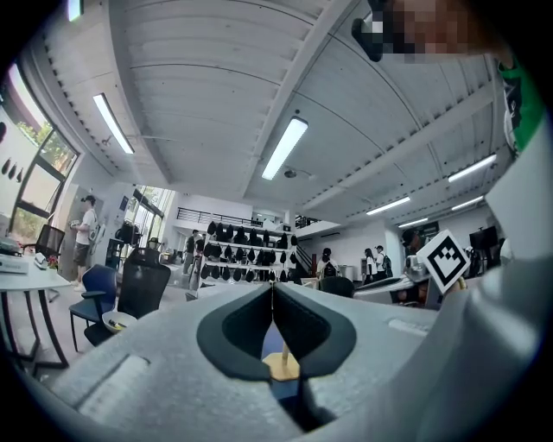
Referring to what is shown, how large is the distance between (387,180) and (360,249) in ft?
11.68

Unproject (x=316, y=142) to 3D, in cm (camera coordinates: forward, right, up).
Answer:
(180.2, 65.4, 118.8)

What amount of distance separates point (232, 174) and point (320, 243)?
5664 millimetres

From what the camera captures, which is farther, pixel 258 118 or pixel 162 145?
pixel 162 145

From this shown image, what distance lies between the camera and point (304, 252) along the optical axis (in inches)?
280.83

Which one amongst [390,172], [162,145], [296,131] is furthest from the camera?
[390,172]

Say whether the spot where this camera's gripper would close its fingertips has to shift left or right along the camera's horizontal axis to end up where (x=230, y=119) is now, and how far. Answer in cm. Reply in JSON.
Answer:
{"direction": "left", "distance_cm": 60.4}

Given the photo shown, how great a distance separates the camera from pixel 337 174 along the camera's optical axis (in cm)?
248.4

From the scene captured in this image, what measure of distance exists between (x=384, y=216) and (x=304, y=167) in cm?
436.1

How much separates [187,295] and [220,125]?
2312mm

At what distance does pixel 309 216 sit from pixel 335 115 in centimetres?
321.2

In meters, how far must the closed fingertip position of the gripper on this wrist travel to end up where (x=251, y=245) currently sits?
2.70

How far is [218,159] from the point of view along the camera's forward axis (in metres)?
2.23

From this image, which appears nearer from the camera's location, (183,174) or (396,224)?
(183,174)

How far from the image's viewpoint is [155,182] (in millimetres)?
2586

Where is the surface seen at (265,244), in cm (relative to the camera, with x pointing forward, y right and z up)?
(288.9, -19.6, -57.0)

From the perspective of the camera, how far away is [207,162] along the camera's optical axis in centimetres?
231.1

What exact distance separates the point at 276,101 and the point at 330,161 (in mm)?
1452

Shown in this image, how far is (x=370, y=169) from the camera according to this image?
6.643ft

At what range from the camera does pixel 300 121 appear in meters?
1.15

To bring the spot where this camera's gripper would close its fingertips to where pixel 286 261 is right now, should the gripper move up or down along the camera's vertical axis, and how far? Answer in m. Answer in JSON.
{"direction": "down", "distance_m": 0.926}

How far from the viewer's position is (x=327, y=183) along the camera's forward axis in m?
2.77

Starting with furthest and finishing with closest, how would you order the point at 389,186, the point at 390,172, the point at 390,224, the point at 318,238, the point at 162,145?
the point at 318,238
the point at 390,224
the point at 389,186
the point at 390,172
the point at 162,145

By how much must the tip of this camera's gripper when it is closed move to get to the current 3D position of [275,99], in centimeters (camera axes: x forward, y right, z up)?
(101.8, 0.1, 136.1)

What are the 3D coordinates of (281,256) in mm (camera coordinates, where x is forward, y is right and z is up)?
(2917, 156, -859)

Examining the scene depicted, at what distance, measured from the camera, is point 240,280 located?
8.121 ft

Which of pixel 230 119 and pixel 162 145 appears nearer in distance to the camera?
pixel 230 119
